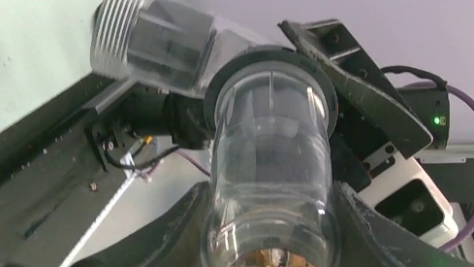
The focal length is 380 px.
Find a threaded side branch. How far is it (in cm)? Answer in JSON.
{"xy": [129, 15], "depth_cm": 18.6}
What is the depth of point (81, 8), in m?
0.456
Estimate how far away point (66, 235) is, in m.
0.420
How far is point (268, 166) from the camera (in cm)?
13.0
